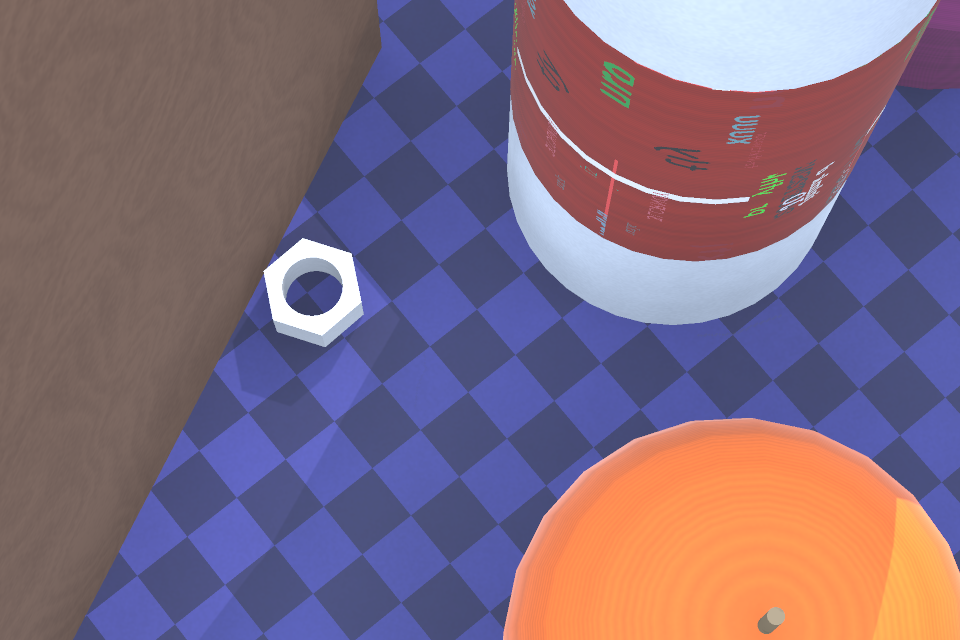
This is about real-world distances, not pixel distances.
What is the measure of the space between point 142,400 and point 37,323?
7.0 centimetres

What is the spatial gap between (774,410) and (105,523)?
0.12m

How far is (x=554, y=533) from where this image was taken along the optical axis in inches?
12.79

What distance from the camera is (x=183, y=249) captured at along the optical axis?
327 millimetres

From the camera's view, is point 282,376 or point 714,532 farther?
point 282,376

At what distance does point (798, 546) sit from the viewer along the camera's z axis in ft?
1.01

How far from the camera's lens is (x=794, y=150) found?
0.983 feet

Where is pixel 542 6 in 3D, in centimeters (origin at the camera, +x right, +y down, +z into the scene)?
(0.9, -4.3, 28.9)

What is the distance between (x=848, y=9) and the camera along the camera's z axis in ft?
0.83

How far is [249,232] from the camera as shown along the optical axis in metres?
0.36

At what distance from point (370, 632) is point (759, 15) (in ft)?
0.52

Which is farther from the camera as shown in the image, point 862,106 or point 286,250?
point 286,250

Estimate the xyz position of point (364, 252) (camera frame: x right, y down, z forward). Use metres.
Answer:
(-0.021, -0.012, 0.389)

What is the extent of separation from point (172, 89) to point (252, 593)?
0.383 feet

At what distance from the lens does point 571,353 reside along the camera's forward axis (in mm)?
384

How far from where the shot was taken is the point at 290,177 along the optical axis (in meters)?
0.37

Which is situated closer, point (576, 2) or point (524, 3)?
point (576, 2)
